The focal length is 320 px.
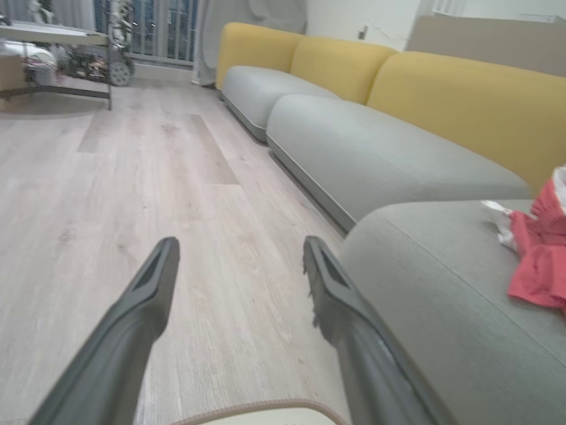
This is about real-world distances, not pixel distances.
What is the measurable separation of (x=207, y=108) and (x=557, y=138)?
2173 mm

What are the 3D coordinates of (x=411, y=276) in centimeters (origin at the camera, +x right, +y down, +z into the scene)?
(22.0, 11.0, 56.8)

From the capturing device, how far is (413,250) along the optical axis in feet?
1.915

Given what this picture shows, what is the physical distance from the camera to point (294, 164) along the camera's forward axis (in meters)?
1.503

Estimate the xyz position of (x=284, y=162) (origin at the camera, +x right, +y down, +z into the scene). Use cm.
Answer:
(0.6, -26.0, 161.4)

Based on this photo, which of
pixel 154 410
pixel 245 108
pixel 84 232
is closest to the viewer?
pixel 154 410

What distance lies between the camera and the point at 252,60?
2.699 m

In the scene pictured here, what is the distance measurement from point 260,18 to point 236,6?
0.281m

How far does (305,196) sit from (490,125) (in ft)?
2.545

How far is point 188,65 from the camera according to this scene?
11.505ft

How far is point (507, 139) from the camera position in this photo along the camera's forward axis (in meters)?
1.233

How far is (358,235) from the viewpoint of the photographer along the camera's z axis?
0.693 m

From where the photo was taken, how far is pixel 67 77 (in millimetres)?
2568

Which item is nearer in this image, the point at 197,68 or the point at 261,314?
the point at 261,314

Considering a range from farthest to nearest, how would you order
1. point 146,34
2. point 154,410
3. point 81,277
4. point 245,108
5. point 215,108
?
point 146,34 > point 215,108 > point 245,108 > point 81,277 > point 154,410

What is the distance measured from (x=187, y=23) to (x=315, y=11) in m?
1.386

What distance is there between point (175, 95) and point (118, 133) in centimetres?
117.9

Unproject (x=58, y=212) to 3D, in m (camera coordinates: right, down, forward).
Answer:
(-0.738, 0.001, 0.952)

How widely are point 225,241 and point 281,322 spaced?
0.347 m

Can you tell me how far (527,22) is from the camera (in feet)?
4.651

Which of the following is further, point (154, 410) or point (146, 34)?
point (146, 34)

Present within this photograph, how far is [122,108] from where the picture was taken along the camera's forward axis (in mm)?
2065

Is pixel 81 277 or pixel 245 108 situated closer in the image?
pixel 81 277
